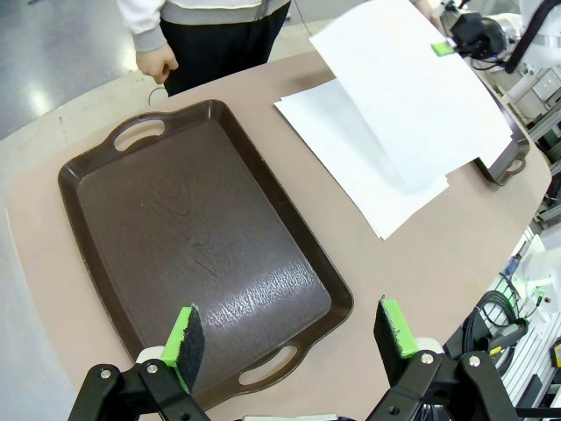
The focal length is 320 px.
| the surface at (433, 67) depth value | 42.1cm. |
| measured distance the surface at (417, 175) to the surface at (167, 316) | 43.1cm. |
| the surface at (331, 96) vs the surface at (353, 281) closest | The surface at (353, 281). |
